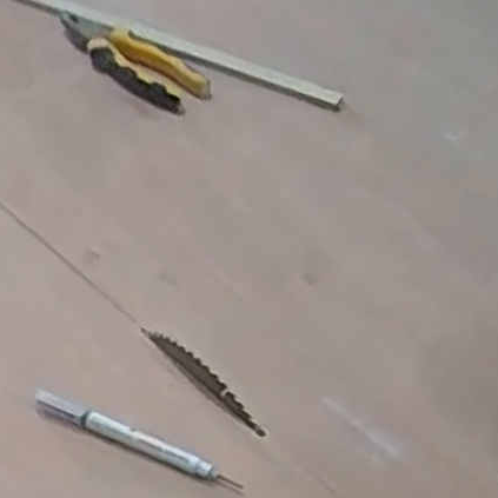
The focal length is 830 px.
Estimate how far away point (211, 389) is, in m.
0.626
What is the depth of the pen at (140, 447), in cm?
59.1
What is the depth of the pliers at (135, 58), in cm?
88.7
